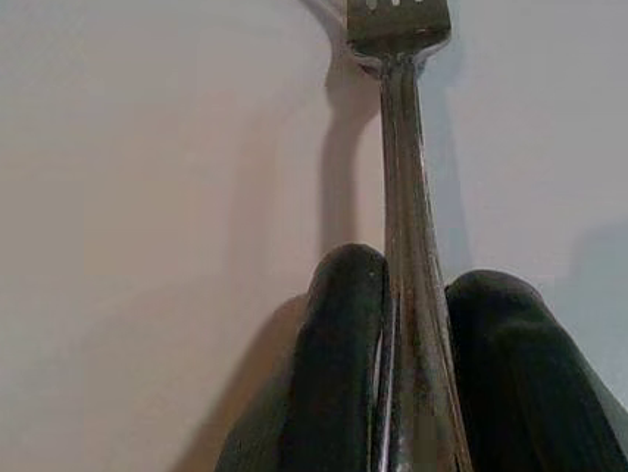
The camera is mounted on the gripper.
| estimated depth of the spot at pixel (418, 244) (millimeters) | 93 |
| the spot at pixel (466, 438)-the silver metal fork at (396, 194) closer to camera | spot at pixel (466, 438) |
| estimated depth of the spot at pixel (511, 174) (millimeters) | 122 |
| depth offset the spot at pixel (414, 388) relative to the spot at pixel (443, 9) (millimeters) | -56 |
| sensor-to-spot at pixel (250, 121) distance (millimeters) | 138 |
